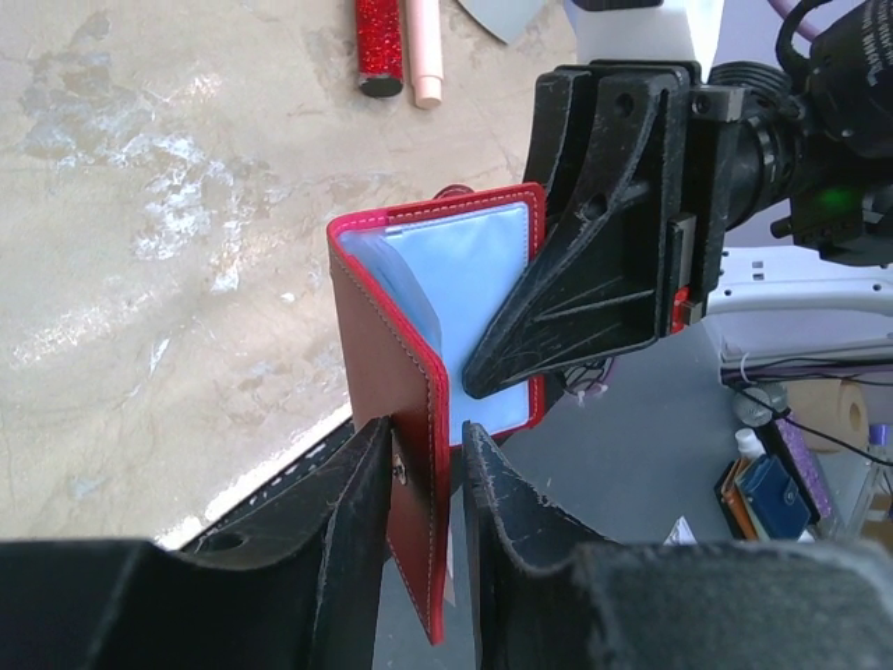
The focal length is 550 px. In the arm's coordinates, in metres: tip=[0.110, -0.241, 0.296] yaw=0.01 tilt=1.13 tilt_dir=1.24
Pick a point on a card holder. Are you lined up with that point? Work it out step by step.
Card holder: at (423, 271)
Where the gripper would land if lowered straight down: (200, 433)
Error right in the image: about 0.017 m
Error up in the image: about 0.054 m
Image right, in the arm's axes = (cos(yaw), sin(yaw)) = (cos(0.01), sin(0.01)) = (1.000, 0.010)
Image up, in the arm's axes = (-sin(yaw), cos(yaw)) = (-0.010, 1.000)
Move = error right * image right + error up * image up = 0.017 * (1.000, 0.010) + 0.054 * (-0.010, 1.000) = (0.016, 0.054) m
Target = tip + move = (0.110, -0.241) + (0.016, 0.054) = (0.126, -0.187) m
Length of the move = sqrt(0.016^2 + 0.054^2) = 0.056 m
Lined up (within 0.02 m)? 0.056 >= 0.02, so no
